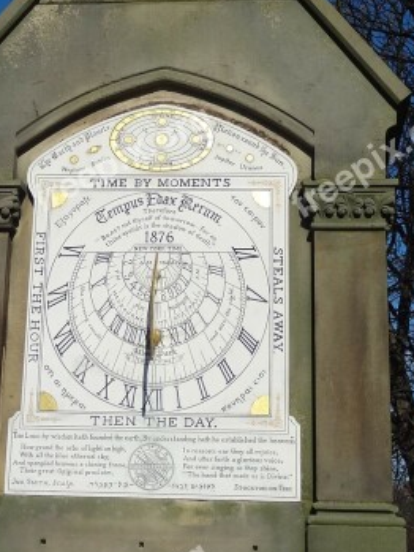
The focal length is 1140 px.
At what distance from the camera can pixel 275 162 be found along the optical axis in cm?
869

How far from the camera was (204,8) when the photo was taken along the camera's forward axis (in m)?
9.06

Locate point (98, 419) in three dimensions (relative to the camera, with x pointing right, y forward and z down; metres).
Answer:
(-0.78, 8.25, 1.04)

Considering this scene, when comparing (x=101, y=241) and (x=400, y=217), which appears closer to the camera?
(x=101, y=241)

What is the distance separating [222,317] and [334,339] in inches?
32.7

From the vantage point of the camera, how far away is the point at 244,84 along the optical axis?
8.85 m

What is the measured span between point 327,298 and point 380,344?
0.49 metres

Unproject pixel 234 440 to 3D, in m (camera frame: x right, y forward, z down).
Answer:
(0.19, 8.14, 1.16)

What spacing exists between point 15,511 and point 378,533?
2.53 metres

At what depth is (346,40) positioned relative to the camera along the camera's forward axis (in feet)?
28.9

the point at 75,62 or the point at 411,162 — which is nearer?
the point at 75,62

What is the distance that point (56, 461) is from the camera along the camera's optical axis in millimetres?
8199

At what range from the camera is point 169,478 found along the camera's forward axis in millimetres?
8085

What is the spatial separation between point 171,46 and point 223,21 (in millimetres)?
467

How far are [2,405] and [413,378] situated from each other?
395 inches

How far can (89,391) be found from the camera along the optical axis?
8306mm

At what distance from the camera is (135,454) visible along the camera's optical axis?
8.16 metres

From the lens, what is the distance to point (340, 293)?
8.28m

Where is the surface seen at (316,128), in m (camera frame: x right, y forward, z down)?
(0.84, 8.67, -1.12)

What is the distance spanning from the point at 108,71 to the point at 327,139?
1.84 m

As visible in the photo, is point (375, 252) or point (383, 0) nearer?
point (375, 252)
